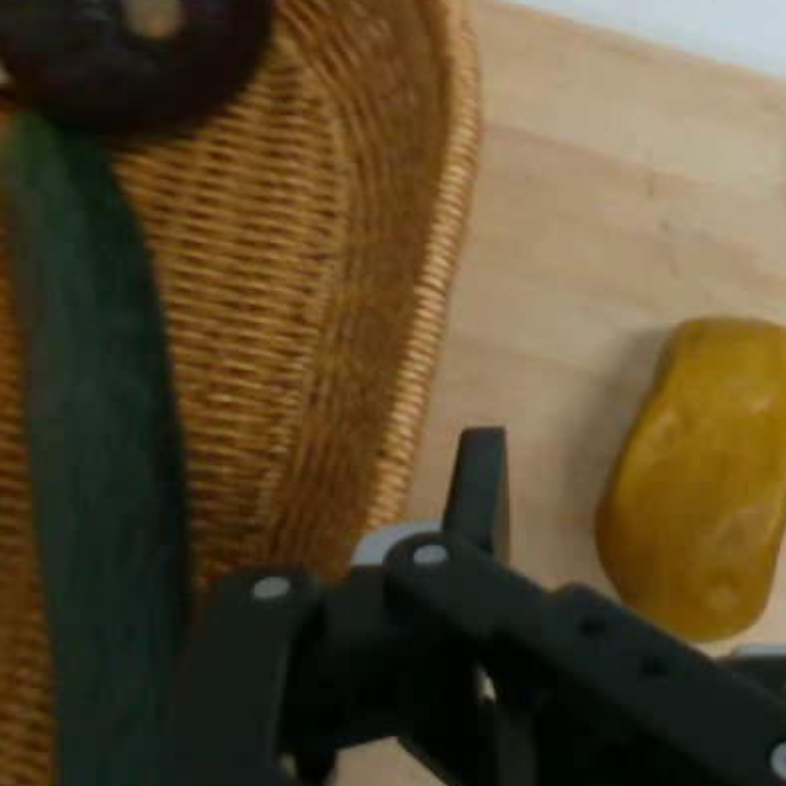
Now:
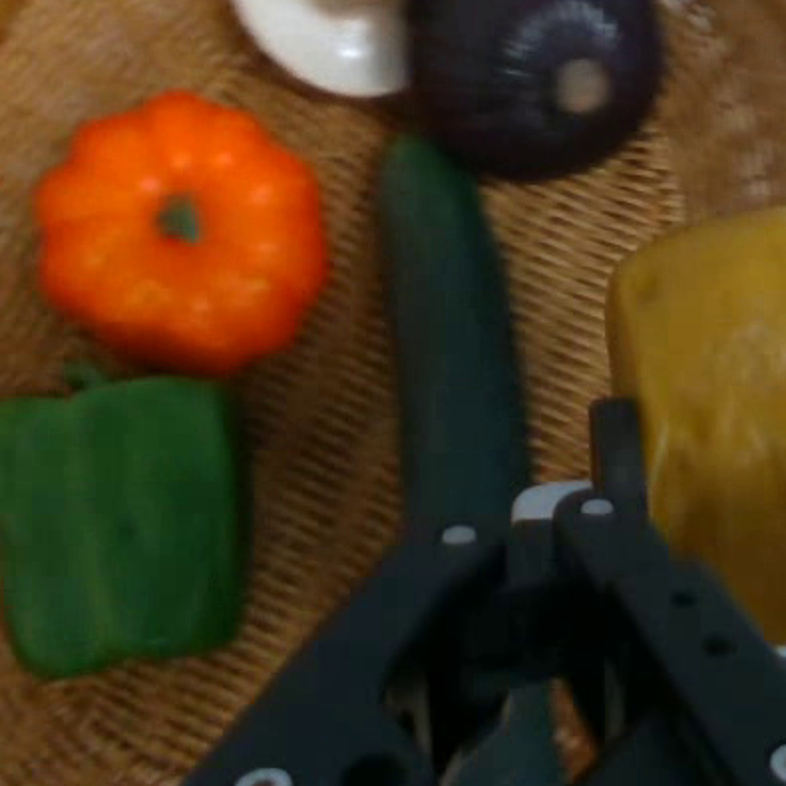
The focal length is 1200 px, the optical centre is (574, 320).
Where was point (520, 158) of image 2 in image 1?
[128, 103]
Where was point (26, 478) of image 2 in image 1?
out of view
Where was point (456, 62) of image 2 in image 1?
[25, 16]
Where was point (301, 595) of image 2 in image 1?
[10, 608]
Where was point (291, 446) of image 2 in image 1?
out of view
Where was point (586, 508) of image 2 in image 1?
on the gripper
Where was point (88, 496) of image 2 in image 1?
out of view
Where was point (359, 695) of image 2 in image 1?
on the gripper
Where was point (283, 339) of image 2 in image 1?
out of view
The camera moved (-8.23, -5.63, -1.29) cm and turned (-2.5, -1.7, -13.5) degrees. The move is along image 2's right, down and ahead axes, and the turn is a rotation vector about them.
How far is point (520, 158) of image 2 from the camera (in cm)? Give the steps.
In image 1: (128, 103)
Lens distortion: small
Without the rotation = (128, 103) rotated by (2.5, 1.7, 13.5) degrees = (232, -43)
Shift in x = 232 - 520 = -288 px
Pixels from centre = 232 - 574 = -342 px
Depth = (focal length * move right - pixels from centre * move ahead) / shift = (1200 * (-8.23) - (-342) * (-1.29)) / (-288) = (-9876 - 441.18) / (-288) = -10317.18 / (-288) = 35.8 cm
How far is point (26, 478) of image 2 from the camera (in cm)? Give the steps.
In image 1: out of view, so can't triangulate
Estimated depth ~ 31.4 cm
